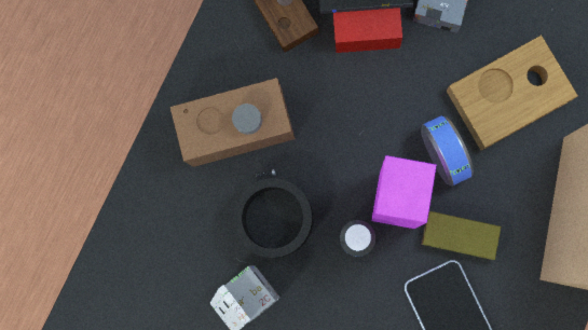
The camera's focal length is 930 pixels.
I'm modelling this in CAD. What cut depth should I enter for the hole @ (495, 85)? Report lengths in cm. 1.1 cm
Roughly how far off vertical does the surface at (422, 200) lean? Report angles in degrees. 90°
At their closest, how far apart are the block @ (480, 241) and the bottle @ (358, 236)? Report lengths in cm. 6.0 cm
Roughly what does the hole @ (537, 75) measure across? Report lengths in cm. 2.7 cm
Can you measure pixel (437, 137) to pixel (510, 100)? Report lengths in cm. 12.0 cm
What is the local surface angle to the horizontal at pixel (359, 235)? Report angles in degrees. 0°
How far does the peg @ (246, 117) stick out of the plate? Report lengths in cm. 2.2 cm
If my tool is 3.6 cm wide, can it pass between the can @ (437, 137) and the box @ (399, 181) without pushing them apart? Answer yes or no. No
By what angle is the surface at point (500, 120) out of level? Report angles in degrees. 0°
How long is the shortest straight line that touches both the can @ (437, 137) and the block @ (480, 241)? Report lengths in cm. 3.7 cm
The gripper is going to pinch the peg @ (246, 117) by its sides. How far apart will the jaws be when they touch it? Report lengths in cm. 3.5 cm
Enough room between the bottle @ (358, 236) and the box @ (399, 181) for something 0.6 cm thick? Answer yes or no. Yes
